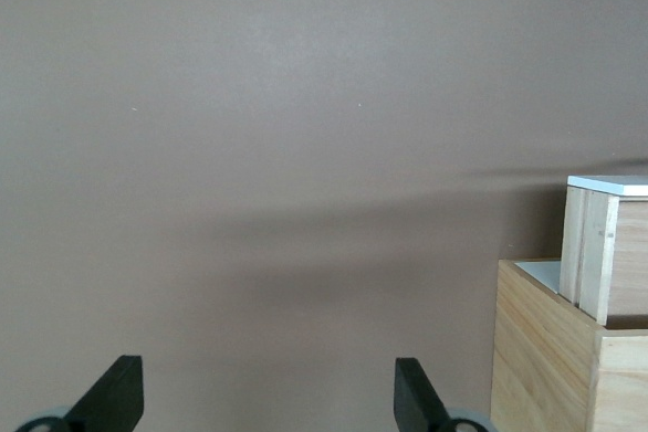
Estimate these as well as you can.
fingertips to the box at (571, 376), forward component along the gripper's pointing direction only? Around 23.2 cm.
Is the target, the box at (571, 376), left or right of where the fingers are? Right.
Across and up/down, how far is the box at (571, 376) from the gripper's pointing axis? 27.1 cm to the right / 12.3 cm down.
